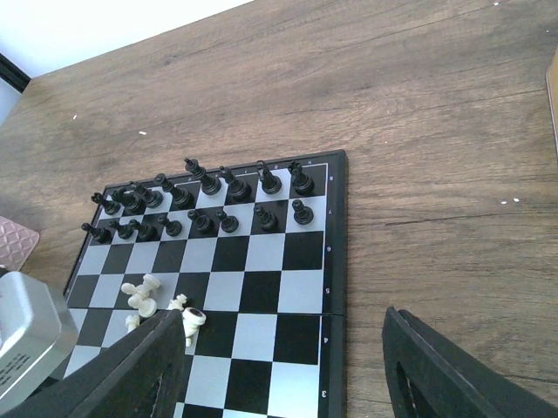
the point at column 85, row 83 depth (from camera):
60cm
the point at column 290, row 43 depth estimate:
43cm
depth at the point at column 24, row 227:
41cm
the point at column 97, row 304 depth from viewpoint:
31cm
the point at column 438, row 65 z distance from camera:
32cm
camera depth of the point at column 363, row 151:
31cm
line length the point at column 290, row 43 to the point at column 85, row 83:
40cm
